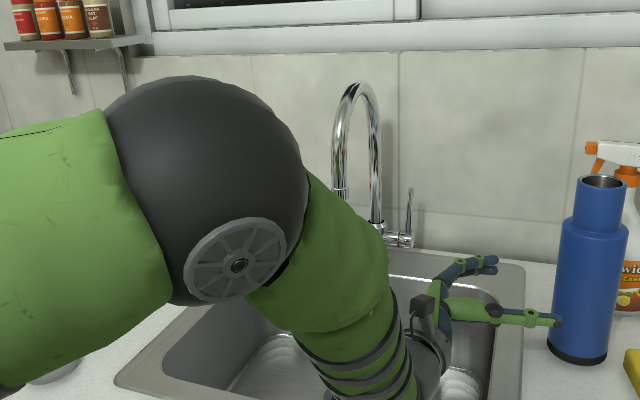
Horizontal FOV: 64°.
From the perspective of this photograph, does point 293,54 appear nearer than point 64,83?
Yes

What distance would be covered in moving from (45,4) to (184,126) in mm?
1077

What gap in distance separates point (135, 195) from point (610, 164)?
2.860 feet

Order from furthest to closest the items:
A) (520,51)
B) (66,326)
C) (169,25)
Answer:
(169,25) → (520,51) → (66,326)

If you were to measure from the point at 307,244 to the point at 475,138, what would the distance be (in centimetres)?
74.8

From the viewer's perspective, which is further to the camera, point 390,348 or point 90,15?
point 90,15

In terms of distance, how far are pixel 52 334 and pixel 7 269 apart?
29 millimetres

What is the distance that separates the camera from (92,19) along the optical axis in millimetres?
1024

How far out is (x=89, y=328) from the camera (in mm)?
189

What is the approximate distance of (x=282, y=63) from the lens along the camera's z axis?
3.298ft

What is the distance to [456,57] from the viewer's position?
0.884 metres

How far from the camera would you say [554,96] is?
2.793ft

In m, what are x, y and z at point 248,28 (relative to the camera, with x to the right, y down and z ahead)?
(-0.146, -0.351, 1.052)

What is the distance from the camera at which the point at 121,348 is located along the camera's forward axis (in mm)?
792

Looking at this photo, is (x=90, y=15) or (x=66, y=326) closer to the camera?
(x=66, y=326)

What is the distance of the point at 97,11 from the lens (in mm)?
1019

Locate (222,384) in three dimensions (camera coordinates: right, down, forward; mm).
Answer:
(-175, 331, 921)

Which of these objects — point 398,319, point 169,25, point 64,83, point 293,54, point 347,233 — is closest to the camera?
point 347,233

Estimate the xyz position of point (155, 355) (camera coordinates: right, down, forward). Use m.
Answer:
(-0.246, 0.232, 0.767)

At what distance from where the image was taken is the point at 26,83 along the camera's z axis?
127.2 centimetres

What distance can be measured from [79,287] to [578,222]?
619 mm

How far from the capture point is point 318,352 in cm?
35.2

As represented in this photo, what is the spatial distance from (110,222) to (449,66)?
0.811 metres
